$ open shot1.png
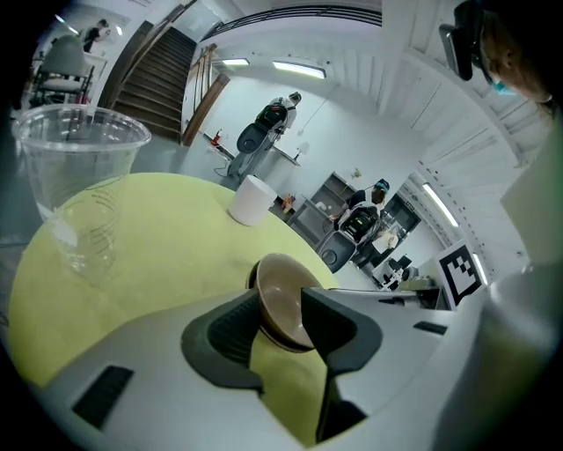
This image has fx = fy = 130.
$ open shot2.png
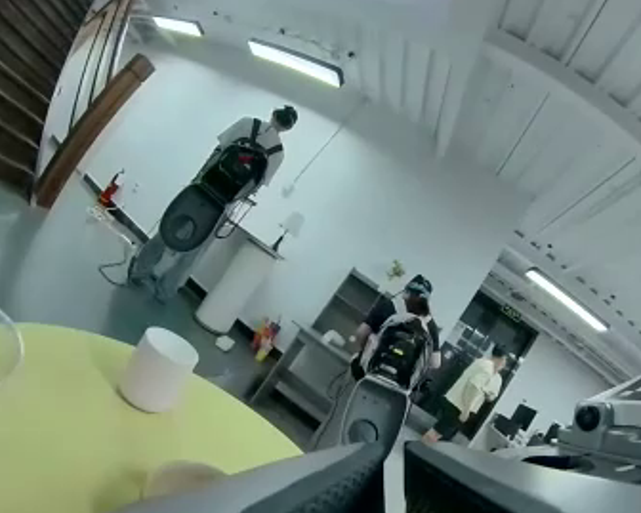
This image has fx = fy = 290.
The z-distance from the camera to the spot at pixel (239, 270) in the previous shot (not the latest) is 0.19 metres.
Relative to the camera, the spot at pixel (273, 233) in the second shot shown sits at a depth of 2.43 metres.
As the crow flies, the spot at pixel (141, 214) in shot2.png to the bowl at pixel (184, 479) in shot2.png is 3.34 metres.
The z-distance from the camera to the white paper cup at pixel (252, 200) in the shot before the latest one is 0.26 metres.
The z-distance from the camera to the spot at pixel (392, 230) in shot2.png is 2.37 metres.
